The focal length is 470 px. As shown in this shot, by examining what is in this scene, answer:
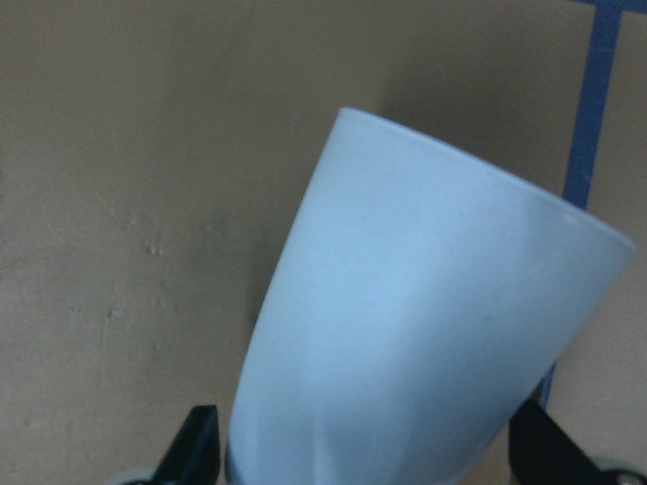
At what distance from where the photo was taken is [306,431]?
104 mm

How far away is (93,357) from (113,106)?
8.2 cm

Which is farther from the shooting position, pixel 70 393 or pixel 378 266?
pixel 70 393

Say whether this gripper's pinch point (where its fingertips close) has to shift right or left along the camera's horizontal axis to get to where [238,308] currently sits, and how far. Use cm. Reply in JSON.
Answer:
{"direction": "left", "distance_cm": 4.2}

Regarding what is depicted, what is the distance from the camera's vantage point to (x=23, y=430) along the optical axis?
15.9 cm

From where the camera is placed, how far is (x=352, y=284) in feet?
0.32

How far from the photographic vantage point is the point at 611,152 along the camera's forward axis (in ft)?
0.54

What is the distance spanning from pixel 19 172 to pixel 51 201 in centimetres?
1.3

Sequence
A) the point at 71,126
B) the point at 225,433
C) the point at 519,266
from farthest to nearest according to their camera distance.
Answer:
the point at 225,433 > the point at 71,126 > the point at 519,266

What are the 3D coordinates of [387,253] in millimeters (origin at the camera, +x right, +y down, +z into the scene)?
(13, 2, 94)

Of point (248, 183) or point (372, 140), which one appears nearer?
point (372, 140)

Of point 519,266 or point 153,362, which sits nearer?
point 519,266

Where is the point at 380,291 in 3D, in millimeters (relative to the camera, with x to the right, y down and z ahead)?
(11, 10, 95)

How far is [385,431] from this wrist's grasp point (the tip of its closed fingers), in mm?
64

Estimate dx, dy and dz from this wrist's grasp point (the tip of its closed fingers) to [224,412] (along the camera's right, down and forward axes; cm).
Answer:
(-4.7, 0.2, 0.5)

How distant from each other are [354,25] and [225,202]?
0.07 meters

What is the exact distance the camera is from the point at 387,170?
0.310 ft

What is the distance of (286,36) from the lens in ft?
0.48

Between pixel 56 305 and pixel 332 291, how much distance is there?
0.343ft

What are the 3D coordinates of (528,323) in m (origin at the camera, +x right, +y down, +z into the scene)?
(0.041, 0.016, 0.095)

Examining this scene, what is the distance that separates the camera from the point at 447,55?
0.505ft

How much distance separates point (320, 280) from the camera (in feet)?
0.34

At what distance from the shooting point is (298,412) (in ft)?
0.34

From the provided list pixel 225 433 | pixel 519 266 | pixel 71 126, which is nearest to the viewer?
pixel 519 266

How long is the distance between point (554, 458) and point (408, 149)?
8.5 cm

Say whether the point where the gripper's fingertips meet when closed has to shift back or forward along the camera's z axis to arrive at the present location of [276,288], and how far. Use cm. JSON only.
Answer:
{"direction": "back", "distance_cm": 4.4}

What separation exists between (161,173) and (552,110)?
0.13 meters
